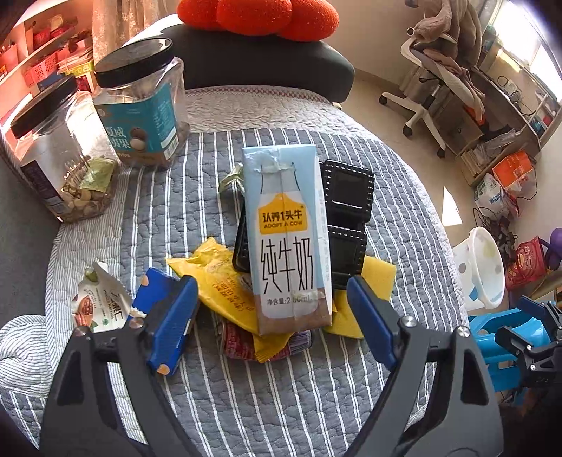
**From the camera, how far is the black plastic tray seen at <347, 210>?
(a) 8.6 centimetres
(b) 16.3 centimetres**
(b)

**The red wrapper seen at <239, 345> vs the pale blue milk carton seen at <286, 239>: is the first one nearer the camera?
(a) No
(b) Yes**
(a)

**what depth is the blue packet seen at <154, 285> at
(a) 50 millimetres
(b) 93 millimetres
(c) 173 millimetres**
(c)

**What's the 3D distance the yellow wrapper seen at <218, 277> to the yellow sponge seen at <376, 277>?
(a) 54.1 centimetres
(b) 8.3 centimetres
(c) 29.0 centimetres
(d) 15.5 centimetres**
(d)

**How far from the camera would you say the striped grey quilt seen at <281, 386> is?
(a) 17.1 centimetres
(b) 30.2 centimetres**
(a)

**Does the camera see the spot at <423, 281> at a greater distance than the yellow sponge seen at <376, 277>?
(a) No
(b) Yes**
(b)

